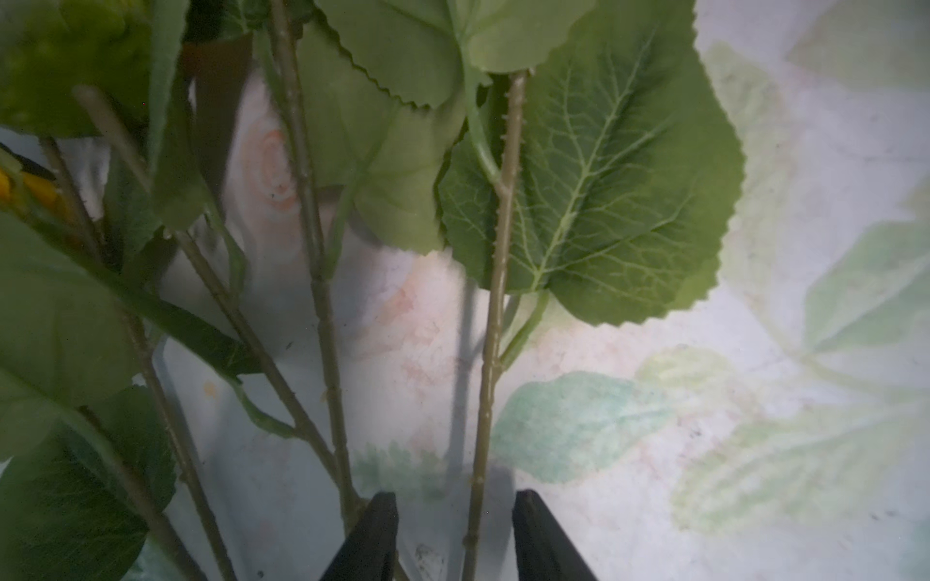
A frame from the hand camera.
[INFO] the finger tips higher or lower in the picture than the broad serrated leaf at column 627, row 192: Lower.
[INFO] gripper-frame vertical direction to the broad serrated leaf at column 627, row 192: Up.
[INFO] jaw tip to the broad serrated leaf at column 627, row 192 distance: 8.8 cm.
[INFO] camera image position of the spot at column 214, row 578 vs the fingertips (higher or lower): Lower.
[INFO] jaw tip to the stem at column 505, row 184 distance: 8.1 cm.
